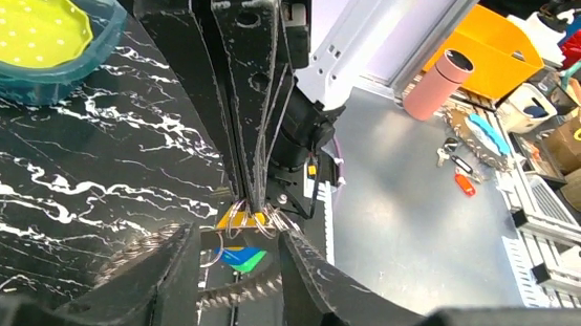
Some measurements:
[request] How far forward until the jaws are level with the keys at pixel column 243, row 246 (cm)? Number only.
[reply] 3.3
